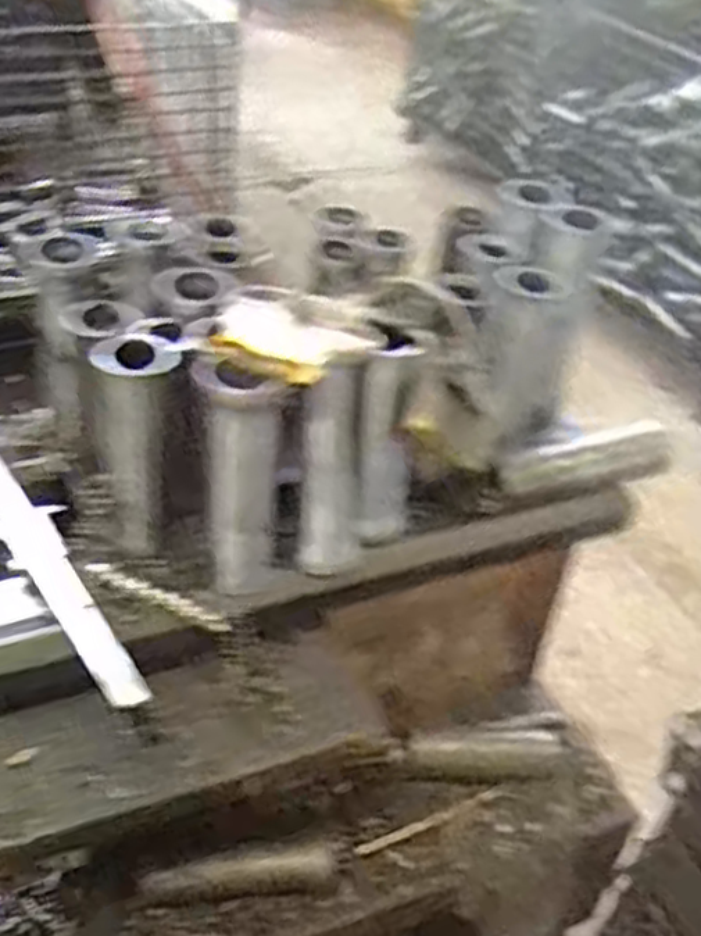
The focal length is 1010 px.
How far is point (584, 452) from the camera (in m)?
0.916
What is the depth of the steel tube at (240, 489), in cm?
76.9
